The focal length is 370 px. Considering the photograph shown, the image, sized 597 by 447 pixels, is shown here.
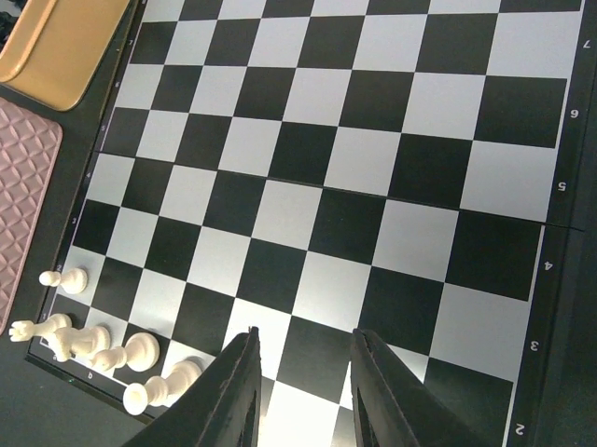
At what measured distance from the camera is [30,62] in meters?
0.24

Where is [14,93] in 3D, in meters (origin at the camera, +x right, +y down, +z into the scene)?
(-0.242, -0.113, 0.311)

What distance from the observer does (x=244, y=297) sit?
0.603 ft

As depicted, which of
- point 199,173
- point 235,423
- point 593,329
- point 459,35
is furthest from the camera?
point 199,173

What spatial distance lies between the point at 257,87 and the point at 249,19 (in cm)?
4.8

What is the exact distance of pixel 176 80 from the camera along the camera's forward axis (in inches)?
8.96

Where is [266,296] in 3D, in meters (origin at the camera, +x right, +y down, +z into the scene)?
(-0.014, 0.035, 0.180)

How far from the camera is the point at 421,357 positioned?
0.498 ft

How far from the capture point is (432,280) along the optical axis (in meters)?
0.16

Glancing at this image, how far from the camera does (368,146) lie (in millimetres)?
177

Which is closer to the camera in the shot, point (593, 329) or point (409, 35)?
point (593, 329)

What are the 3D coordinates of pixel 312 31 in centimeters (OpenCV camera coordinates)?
(1.0, -10.7, 20.0)

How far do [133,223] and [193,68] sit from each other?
10.2cm

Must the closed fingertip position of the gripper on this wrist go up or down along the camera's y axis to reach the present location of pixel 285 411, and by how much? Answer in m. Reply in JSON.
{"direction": "down", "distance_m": 0.052}

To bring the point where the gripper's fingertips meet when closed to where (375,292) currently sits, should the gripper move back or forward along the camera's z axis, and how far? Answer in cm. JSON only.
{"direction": "forward", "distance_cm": 6.7}

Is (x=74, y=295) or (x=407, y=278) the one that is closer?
(x=407, y=278)

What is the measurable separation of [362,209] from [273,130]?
6.6 centimetres

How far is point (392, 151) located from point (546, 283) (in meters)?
0.08

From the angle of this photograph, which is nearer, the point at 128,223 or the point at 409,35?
the point at 409,35

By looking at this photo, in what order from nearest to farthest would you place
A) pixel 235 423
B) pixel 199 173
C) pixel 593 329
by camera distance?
pixel 235 423
pixel 593 329
pixel 199 173

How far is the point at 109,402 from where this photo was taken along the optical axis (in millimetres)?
202

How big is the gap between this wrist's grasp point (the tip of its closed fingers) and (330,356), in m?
0.07

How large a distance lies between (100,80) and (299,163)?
19.3cm

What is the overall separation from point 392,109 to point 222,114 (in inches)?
3.76

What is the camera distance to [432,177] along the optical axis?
0.16 m

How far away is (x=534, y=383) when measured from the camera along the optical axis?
0.450 ft

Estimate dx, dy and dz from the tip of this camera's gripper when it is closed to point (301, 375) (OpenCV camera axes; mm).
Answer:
(0, 36, 71)
